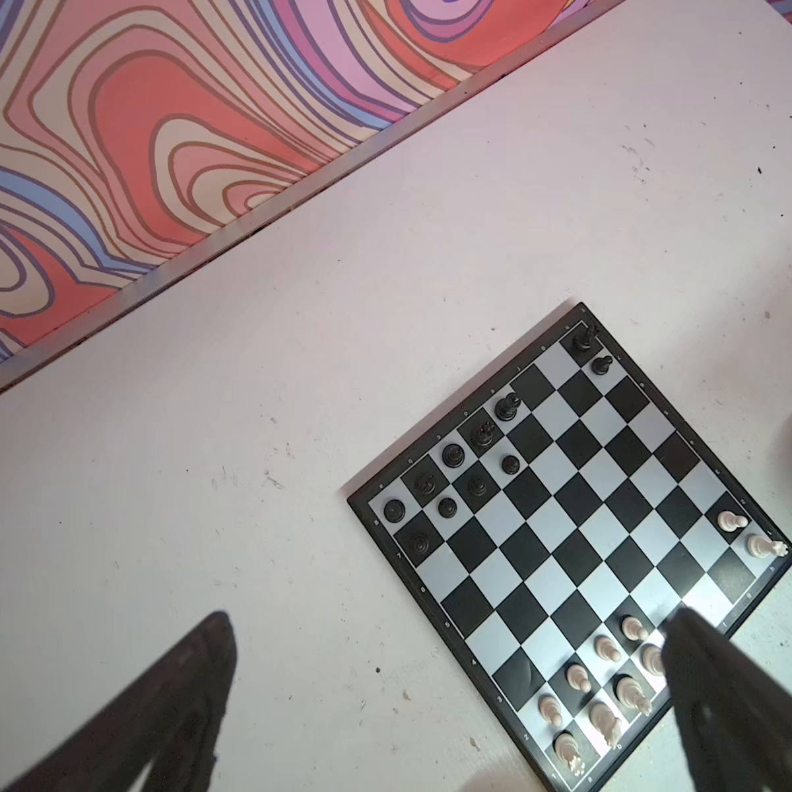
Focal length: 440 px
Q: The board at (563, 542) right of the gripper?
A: yes
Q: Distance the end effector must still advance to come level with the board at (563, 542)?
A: The forward offset of the board at (563, 542) from the gripper's fingertips along the gripper's pointing direction is 22.0 centimetres.
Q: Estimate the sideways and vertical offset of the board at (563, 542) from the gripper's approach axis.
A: The in-plane displacement from the gripper axis to the board at (563, 542) amounts to 10.3 centimetres to the right and 19.1 centimetres down.
